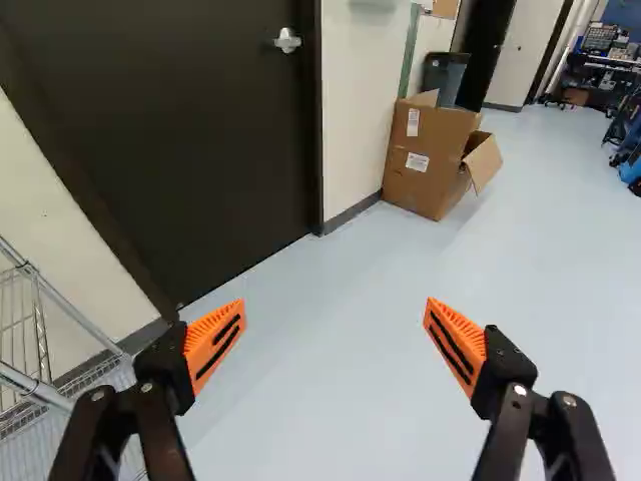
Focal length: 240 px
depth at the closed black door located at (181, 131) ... 31.7 inches
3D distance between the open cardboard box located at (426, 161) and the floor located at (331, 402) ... 55.6 inches
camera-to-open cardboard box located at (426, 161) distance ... 58.8 inches
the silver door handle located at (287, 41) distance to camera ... 34.0 inches
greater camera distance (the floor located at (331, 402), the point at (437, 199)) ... The point at (437, 199)
